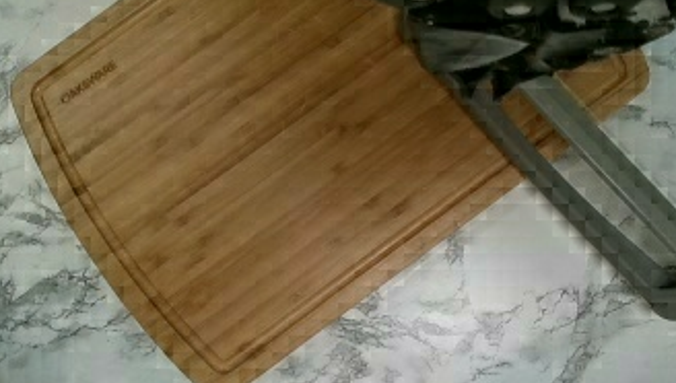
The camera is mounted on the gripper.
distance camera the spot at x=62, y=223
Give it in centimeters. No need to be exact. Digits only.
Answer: 50
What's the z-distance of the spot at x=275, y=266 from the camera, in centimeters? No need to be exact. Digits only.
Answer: 46
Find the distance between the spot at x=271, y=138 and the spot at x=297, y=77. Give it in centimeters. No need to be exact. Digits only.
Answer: 5
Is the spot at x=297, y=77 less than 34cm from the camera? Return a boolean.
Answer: False
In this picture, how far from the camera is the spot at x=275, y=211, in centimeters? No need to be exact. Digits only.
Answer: 47
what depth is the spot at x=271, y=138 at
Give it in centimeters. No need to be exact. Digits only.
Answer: 48
